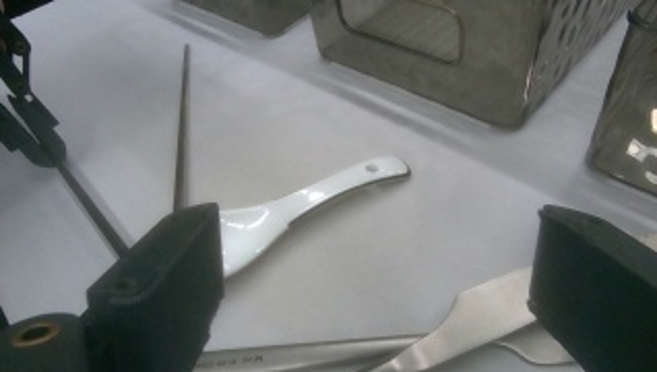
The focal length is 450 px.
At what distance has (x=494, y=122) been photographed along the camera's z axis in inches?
9.46

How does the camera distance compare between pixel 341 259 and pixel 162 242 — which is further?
pixel 341 259

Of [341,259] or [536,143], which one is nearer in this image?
[341,259]

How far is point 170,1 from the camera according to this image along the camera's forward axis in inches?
16.51

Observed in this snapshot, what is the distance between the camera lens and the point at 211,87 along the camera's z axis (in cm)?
31.6

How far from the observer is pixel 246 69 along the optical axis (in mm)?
324

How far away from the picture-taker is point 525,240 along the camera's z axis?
19.5 centimetres

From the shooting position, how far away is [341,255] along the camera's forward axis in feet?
0.677

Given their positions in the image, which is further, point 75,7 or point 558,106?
point 75,7

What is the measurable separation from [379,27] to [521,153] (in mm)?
105

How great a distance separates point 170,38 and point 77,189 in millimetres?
163

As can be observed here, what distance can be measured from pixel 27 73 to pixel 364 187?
203 mm

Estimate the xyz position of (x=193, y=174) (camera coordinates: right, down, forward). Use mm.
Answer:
(-78, -6, 261)

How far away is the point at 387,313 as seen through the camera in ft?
0.604

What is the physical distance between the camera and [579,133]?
0.231 meters

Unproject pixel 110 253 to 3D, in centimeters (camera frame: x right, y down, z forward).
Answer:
(-11.2, 3.5, 23.2)

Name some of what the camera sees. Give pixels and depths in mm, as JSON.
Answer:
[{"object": "knife", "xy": [478, 327], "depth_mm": 165}]

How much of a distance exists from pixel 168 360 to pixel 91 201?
0.720 ft
